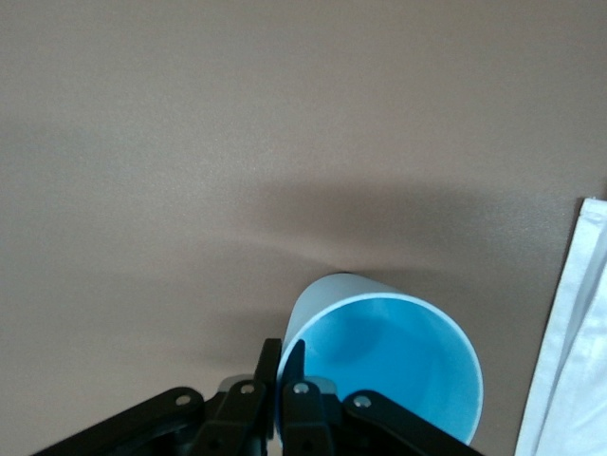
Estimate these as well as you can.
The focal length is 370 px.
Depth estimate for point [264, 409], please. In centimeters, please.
Maybe 11.6cm.
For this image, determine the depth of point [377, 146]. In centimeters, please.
20.3cm.
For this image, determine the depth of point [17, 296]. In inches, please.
I'd estimate 8.6in.
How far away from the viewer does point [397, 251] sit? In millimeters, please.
Estimated at 209mm.
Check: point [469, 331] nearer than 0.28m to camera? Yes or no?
yes
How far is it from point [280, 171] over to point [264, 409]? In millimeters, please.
roughly 127mm
